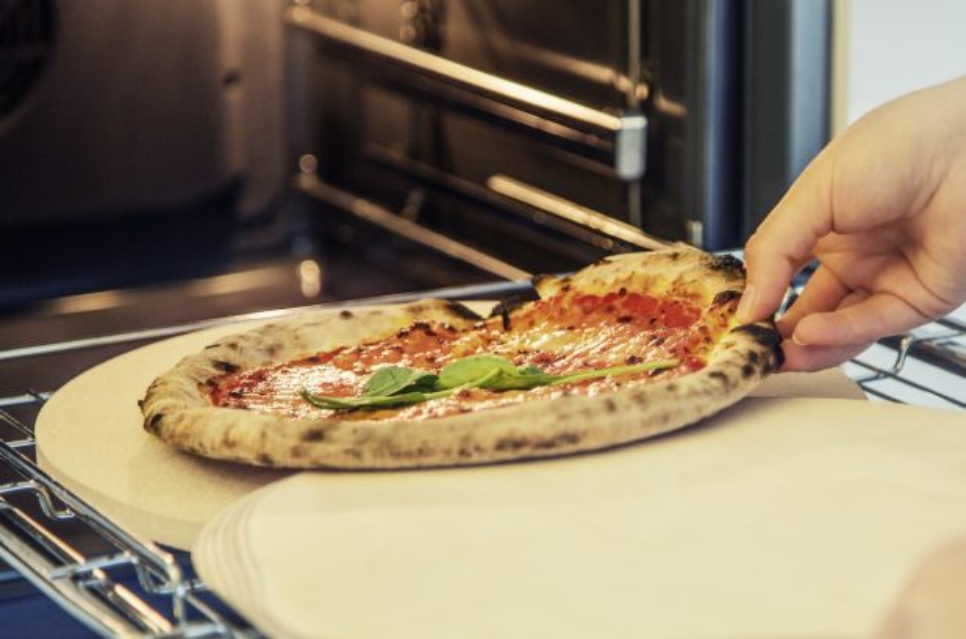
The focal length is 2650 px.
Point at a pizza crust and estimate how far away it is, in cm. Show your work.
Pixel: (480, 427)
Endpoints: (147, 422), (776, 342)
Apparent size = √((776 − 147)² + (422 − 342)²) = 634 px
Actual size ≈ 26.2 cm
Depth = focal length × actual size / apparent size = 2650 × 26.2 / 634 = 109.5 cm
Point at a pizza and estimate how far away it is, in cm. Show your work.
Pixel: (474, 371)
Endpoints: (146, 417), (774, 333)
Apparent size = √((774 − 146)² + (417 − 333)²) = 634 px
Actual size ≈ 27.8 cm
Depth = focal length × actual size / apparent size = 2650 × 27.8 / 634 = 116.2 cm
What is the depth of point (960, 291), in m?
1.240
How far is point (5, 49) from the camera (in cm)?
160.2
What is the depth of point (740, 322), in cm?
118.2
